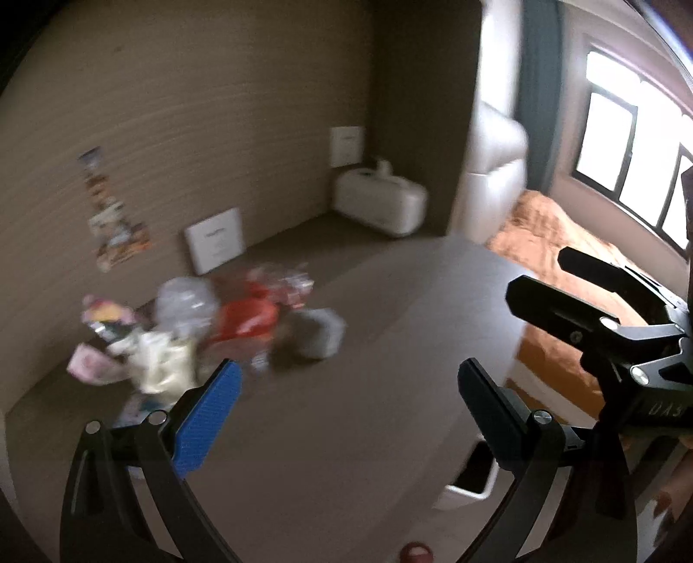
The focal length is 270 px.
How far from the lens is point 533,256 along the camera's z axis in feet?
3.255

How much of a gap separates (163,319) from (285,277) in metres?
0.158

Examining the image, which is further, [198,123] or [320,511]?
[198,123]

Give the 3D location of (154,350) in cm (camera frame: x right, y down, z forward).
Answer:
(-18.7, 5.9, 20.6)

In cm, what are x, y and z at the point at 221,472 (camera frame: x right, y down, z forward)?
(-11.1, 16.2, 17.6)

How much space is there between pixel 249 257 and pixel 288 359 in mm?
213

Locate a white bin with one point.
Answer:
[469,476]

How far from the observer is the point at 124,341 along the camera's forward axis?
19.2 cm

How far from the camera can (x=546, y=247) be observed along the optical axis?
3.547 ft

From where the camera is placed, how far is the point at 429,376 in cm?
26.9

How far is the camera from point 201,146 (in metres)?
0.283

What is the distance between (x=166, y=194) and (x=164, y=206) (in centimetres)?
1.8

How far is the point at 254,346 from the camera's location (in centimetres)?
23.9

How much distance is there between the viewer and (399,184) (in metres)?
0.436

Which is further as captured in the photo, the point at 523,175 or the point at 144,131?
the point at 523,175

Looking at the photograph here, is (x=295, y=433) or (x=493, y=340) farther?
(x=493, y=340)

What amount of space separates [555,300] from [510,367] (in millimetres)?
248

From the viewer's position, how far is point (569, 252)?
0.464 feet
